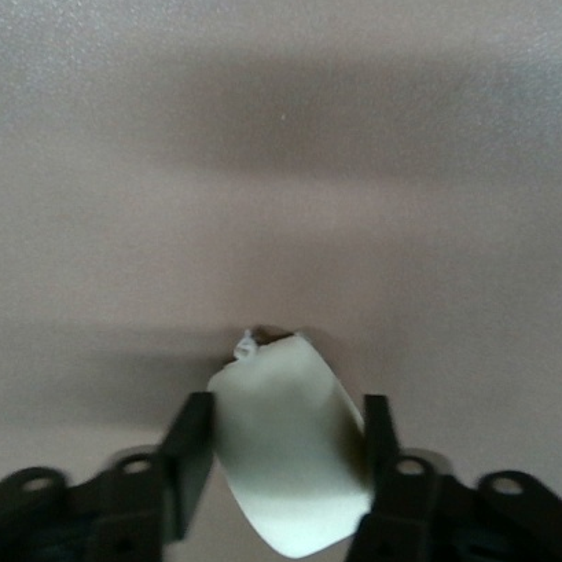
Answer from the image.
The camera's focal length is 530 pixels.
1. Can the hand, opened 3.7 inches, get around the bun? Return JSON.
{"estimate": true}
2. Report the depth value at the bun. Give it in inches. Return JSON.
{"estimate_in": 5.4}
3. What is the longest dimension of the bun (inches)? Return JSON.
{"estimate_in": 2.3}
